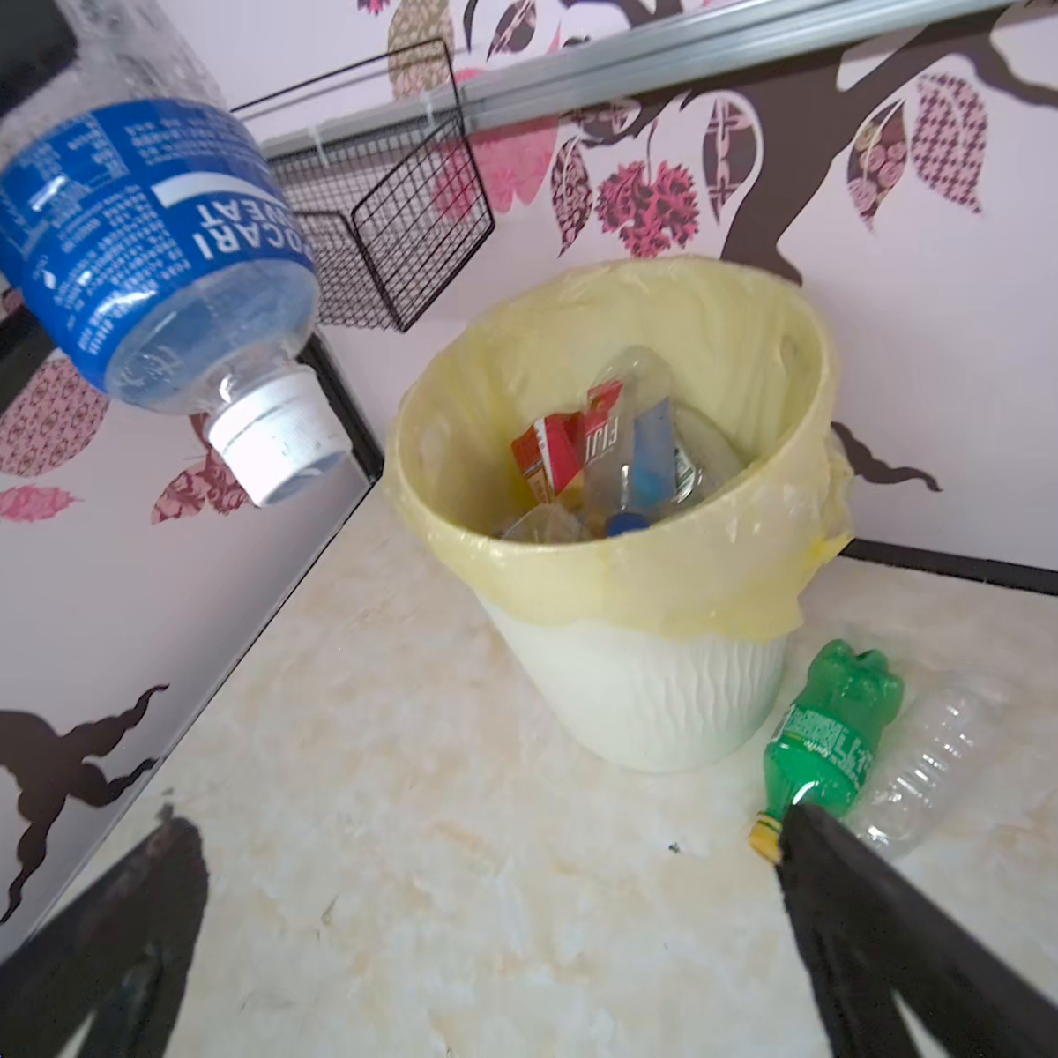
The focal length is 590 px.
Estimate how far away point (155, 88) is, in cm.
13.9
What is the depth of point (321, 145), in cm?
54.2
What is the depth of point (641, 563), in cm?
27.4
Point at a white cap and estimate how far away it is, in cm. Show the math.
Location: (277, 435)
Edges: (230, 468), (328, 405)
Size in pixels = √((328 - 230)² + (468 - 405)²) = 117 px
True size ≈ 3.0 cm
Depth = focal length · true size / size in pixels = 590 · 3.0 / 117 = 15.1 cm
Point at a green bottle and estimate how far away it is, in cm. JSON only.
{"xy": [817, 758], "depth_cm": 40.5}
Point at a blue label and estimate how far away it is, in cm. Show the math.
Location: (141, 200)
Edges: (20, 290), (261, 157)
Size in pixels = √((261 - 20)² + (290 - 157)²) = 275 px
True size ≈ 6.4 cm
Depth = focal length · true size / size in pixels = 590 · 6.4 / 275 = 13.7 cm
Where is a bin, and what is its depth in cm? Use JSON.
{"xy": [647, 622], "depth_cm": 30.0}
